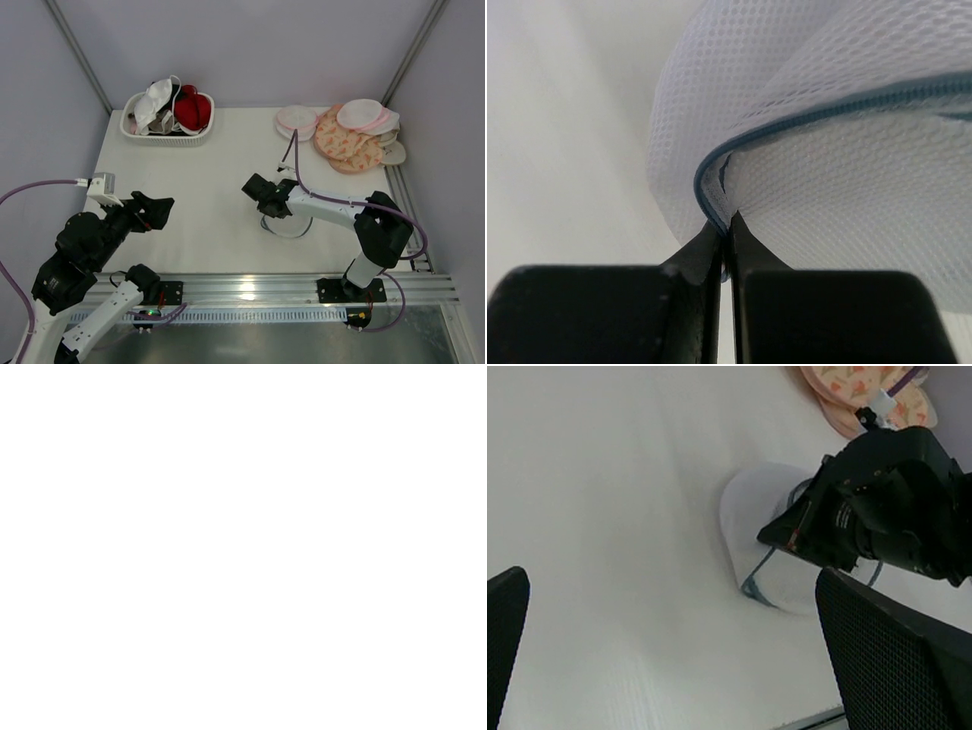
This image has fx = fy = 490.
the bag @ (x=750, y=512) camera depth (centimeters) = 60.7
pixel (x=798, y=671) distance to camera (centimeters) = 56.4
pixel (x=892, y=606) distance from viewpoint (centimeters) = 11.4
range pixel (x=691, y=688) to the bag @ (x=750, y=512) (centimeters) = 23.0
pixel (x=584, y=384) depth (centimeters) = 53.9
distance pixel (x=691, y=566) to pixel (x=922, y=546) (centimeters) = 25.0
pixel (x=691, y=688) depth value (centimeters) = 48.3
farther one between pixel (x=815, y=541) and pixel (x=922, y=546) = pixel (x=815, y=541)
